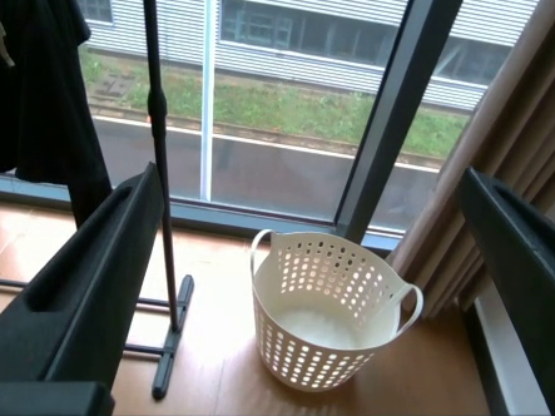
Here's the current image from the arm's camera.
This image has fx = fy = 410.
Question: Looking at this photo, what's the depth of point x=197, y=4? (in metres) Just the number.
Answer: 1.232

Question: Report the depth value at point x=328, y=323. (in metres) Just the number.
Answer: 1.317

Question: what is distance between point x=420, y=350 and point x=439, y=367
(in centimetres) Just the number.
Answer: 7.6

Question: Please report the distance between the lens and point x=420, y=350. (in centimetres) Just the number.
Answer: 135.1

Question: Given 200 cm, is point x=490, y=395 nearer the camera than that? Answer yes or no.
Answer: Yes.

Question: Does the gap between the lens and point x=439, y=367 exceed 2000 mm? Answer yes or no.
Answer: No.

